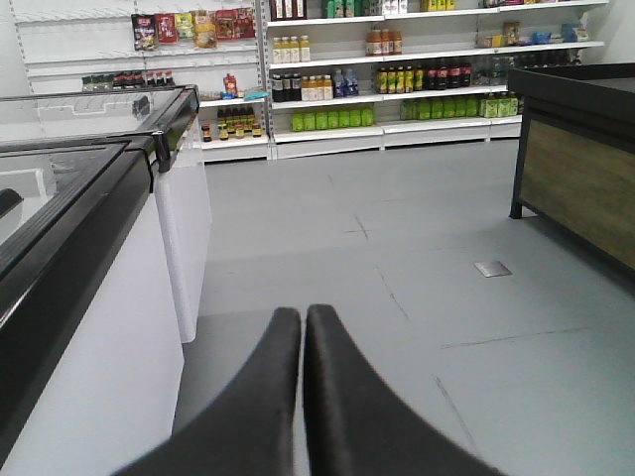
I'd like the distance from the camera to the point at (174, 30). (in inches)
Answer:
148.3 in
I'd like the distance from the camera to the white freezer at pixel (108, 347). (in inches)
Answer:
23.8 in
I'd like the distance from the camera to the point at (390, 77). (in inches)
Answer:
154.2 in
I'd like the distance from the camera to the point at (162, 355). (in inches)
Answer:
34.7 in
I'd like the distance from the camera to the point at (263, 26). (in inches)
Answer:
149.8 in
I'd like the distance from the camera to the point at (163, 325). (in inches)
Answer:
36.0 in
